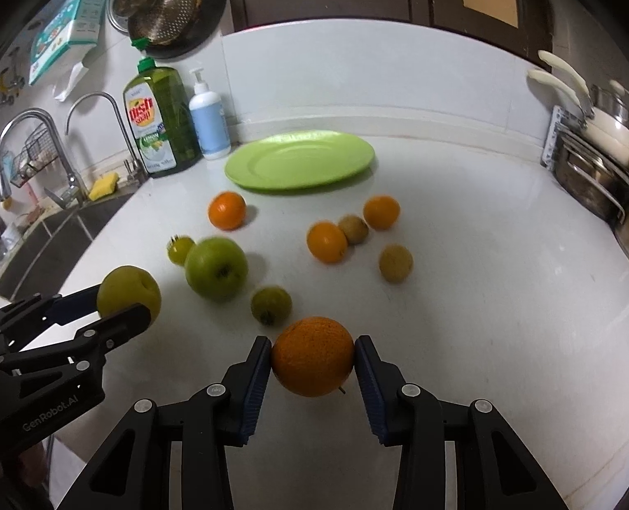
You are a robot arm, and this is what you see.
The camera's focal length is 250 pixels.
Quick check: how far is the empty green plate at (299, 160) from the point at (226, 324)? Report lengths in meters. A rough figure will do. Format: JSON
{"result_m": 0.28}

Quick check: how far is the green apple at (216, 269) from the point at (414, 379)? Report lengths in meters. A rough figure will do. Format: JSON
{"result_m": 0.15}

Quick check: how far is the point at (387, 205) from the point at (158, 328)? Report lengths in meters. A rough figure will do. Format: JSON
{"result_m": 0.23}

